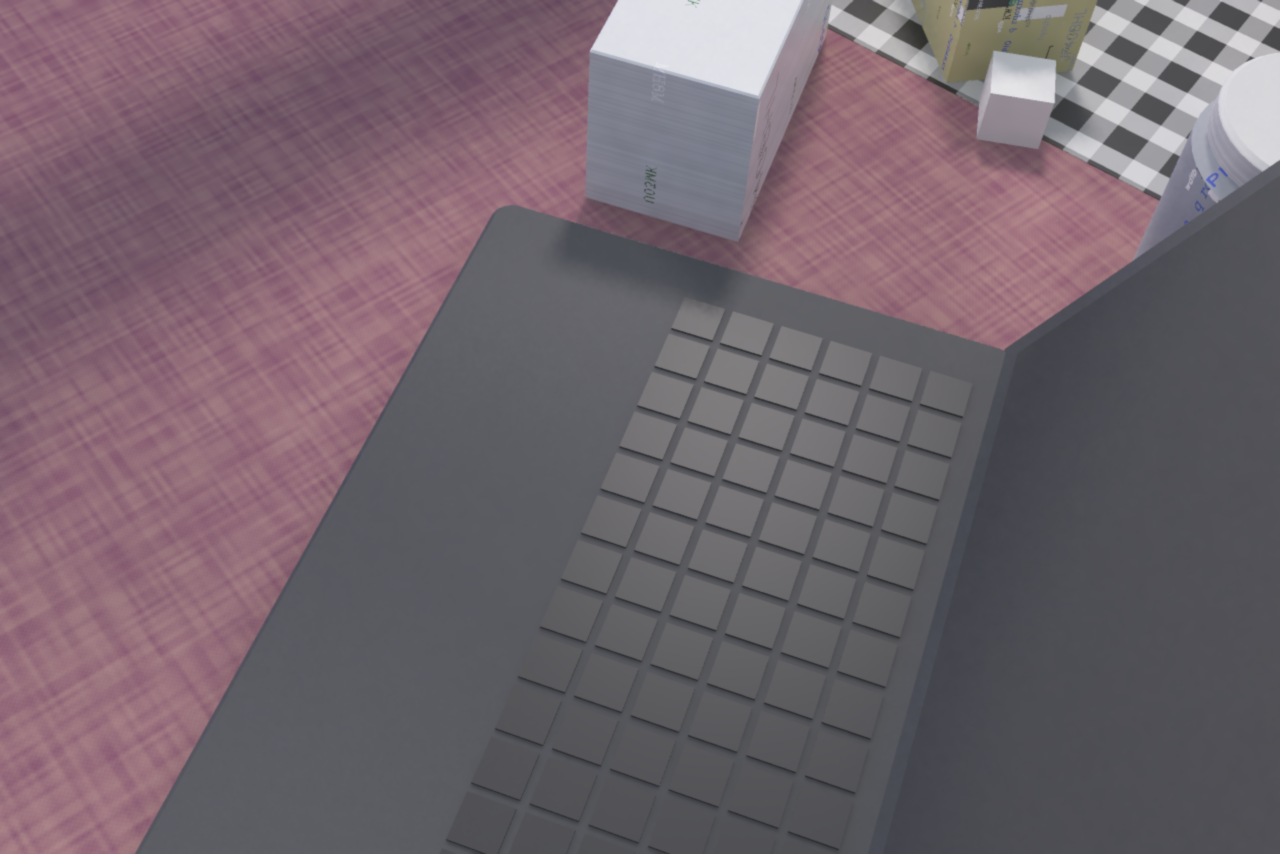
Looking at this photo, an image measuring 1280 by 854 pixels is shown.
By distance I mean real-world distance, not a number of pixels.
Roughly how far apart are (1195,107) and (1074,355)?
213mm

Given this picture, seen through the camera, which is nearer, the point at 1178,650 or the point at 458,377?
the point at 1178,650

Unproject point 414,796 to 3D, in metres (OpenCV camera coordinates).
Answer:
(-0.068, 0.112, 0.478)

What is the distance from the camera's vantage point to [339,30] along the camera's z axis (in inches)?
27.18

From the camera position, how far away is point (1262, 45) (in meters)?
0.714

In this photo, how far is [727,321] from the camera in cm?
59.1

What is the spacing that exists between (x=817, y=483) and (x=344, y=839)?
19.8 centimetres

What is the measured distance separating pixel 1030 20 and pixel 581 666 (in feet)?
1.141

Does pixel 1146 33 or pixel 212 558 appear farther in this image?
pixel 1146 33

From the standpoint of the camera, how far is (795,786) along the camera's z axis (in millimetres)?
486

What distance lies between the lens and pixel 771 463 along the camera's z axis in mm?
554

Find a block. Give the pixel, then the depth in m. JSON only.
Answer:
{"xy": [1016, 99], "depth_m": 0.649}

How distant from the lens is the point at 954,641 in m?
0.499

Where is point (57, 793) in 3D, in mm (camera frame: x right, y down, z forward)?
(-179, 112, 486)

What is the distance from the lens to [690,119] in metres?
0.586

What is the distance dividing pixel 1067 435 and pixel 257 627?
271mm

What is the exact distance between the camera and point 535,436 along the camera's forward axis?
55.7cm

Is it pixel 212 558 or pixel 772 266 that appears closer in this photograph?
pixel 212 558
